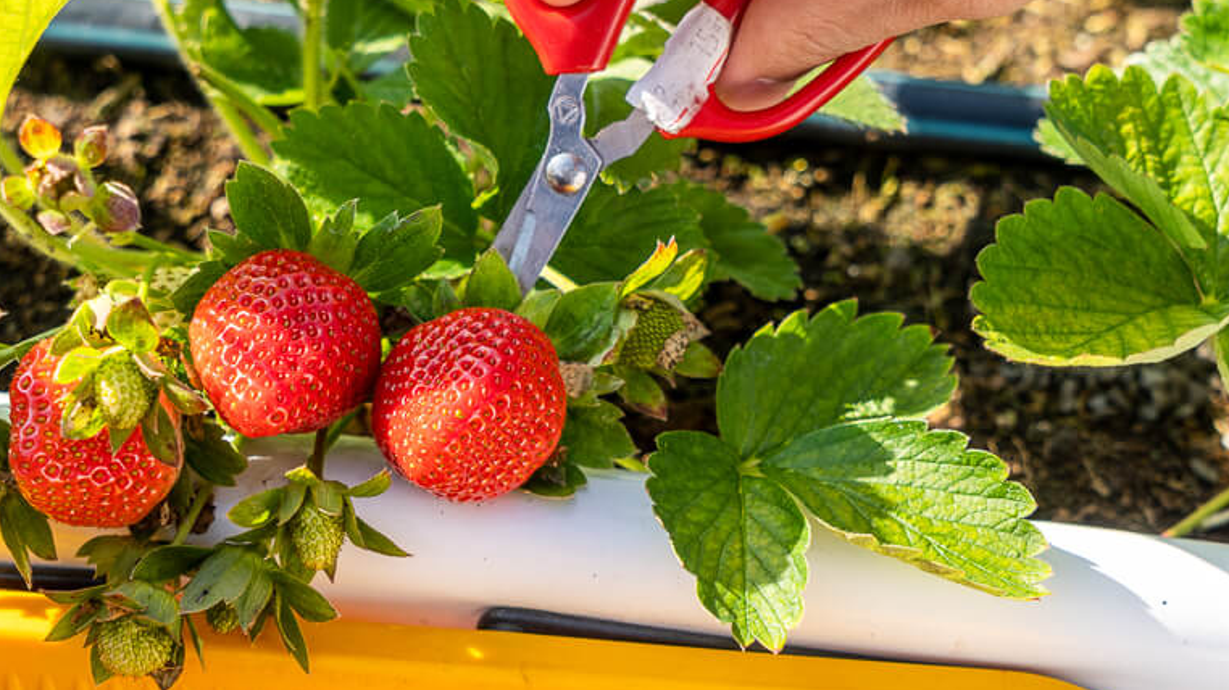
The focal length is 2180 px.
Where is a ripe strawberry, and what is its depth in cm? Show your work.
Pixel: (470, 403)
Opposite edges: (397, 468), (545, 336)
Apparent size = √((545 - 397)² + (468 - 336)²) = 198 px
Real size ≈ 3.5 cm
Distance from the camera = focal length · real size / apparent size = 2180 · 3.5 / 198 = 38.5 cm
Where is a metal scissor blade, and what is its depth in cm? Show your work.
Pixel: (550, 187)
Opposite edges: (521, 289), (587, 76)
Apparent size = √((587 - 521)² + (289 - 76)²) = 223 px
Real size ≈ 4.3 cm
Distance from the camera = focal length · real size / apparent size = 2180 · 4.3 / 223 = 42.0 cm
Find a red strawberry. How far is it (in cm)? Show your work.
Pixel: (284, 344)
Opposite edges: (191, 350), (379, 339)
Apparent size = √((379 - 191)² + (350 - 339)²) = 188 px
Real size ≈ 3.3 cm
Distance from the camera = focal length · real size / apparent size = 2180 · 3.3 / 188 = 38.3 cm
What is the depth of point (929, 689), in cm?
40.4
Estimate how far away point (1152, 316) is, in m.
0.437
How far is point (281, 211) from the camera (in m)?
0.400
